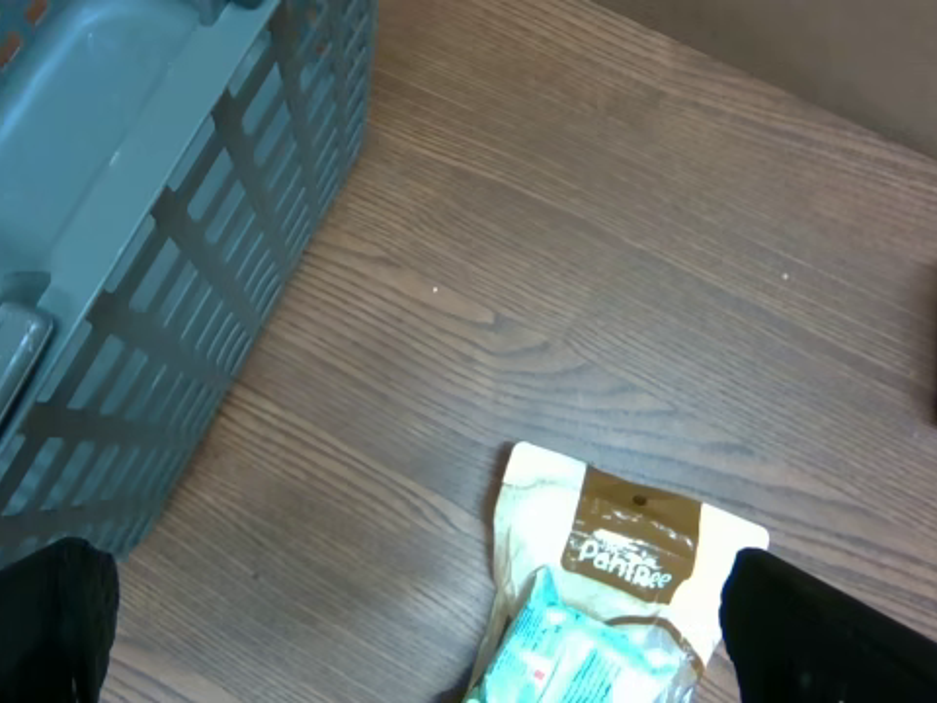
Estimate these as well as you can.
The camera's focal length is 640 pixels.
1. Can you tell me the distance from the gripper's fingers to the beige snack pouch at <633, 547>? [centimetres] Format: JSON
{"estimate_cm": 29.8}
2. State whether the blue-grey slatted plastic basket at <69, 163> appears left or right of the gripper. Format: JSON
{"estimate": "left"}
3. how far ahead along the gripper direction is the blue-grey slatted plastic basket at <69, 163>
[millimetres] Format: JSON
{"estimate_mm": 369}
